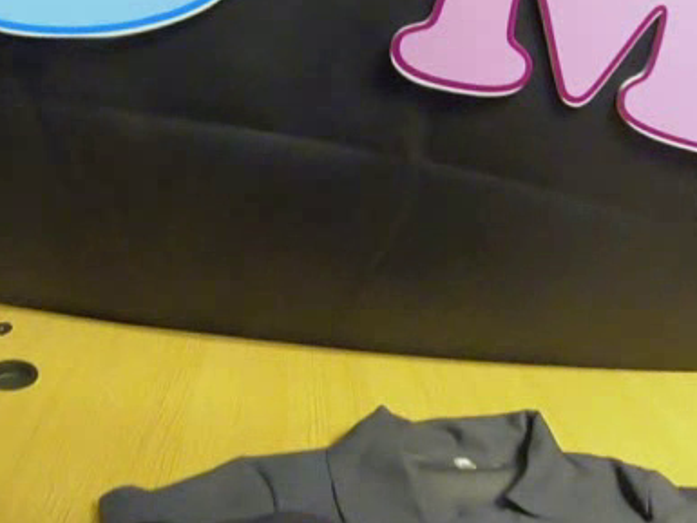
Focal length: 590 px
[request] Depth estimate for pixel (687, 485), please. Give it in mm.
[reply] The camera is 453 millimeters from pixel (687, 485).
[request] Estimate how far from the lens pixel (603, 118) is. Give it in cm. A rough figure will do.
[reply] Approximately 46 centimeters.
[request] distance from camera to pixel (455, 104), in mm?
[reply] I'd estimate 455 millimeters.
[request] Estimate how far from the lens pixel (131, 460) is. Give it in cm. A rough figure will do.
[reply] Roughly 40 centimeters from the viewpoint.
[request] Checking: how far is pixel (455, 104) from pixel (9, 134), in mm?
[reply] Roughly 381 millimeters in a straight line.
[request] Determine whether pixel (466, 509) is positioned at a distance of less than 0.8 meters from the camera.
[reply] yep
